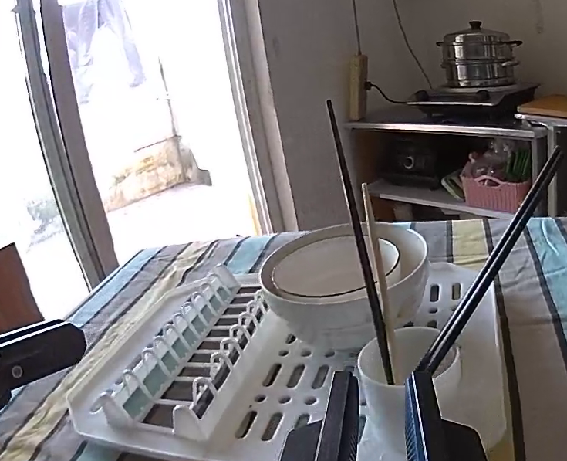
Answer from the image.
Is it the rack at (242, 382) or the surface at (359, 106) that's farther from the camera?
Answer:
surface at (359, 106)
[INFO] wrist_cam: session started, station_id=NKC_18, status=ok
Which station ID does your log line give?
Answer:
NKC_18
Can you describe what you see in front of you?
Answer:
A white plastic dish rack holds some white bowls and a white cup with chopsticks standing in it. Behind it, a steel steamer pot sits on a burner on top of a shelf unit, with a pink basket below. Bright daylight comes in through a large opening on the left.
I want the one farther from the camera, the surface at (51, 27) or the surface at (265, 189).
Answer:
surface at (265, 189)
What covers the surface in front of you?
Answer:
A striped tablecloth
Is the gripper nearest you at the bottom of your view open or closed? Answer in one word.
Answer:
Open
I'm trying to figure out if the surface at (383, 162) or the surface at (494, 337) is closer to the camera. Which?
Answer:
surface at (494, 337)
